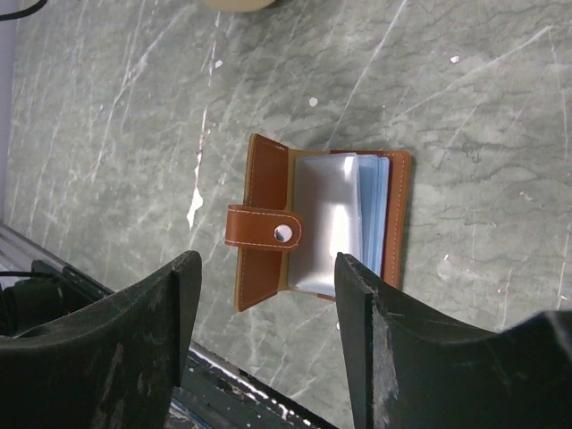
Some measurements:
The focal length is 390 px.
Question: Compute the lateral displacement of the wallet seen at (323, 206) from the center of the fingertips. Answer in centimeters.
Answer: 3 to the right

